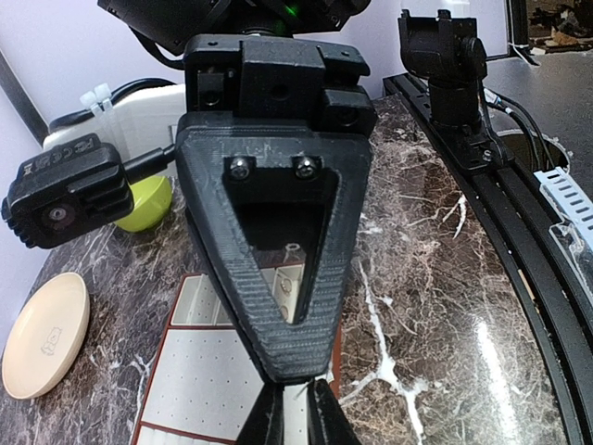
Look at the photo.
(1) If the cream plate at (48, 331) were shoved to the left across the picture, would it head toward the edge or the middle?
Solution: the edge
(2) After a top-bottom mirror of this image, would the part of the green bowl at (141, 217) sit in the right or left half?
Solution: left
